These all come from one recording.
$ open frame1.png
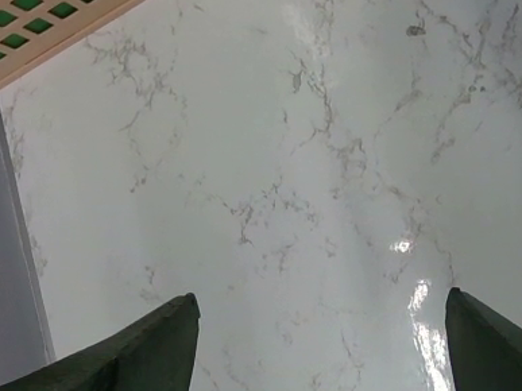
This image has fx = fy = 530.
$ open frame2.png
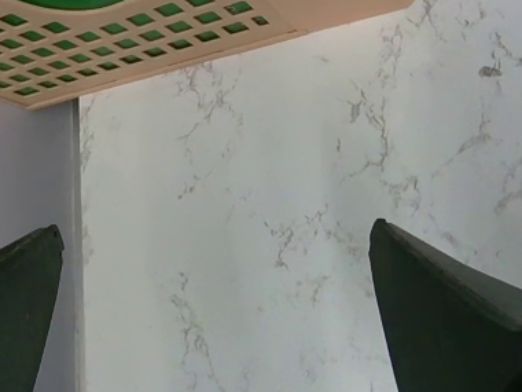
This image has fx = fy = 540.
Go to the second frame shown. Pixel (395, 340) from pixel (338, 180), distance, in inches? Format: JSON {"value_in": 7.5}
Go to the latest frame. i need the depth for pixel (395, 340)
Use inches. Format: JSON {"value_in": 5.2}
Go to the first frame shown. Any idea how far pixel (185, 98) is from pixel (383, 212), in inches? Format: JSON {"value_in": 5.7}
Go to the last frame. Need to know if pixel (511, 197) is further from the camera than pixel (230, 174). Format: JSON {"value": false}
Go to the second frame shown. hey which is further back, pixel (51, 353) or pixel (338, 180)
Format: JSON {"value": "pixel (51, 353)"}
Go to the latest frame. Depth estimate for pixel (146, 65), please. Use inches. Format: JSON {"value_in": 14.7}
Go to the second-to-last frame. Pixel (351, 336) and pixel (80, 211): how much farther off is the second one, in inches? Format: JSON {"value_in": 3.1}
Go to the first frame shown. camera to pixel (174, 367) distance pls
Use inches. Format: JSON {"value_in": 4.9}
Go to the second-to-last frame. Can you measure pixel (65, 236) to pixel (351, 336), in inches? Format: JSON {"value_in": 8.2}
